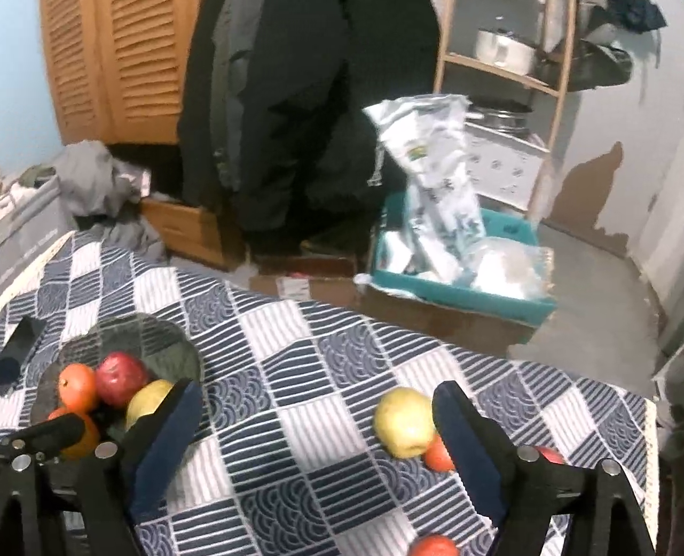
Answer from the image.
Prompt: Estimate the camera's range to the spot at pixel (403, 149). In cm, please. Return JSON.
Response: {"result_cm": 50.2}

Prompt: which one is more distant the spot at pixel (92, 98) or the spot at pixel (236, 92)
Return JSON.
Response: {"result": "spot at pixel (92, 98)"}

Prompt: Distance from camera to the spot at pixel (187, 210) minus distance to the spot at pixel (424, 319): what is it? In cm, please. Return JSON.
Response: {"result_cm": 29.1}

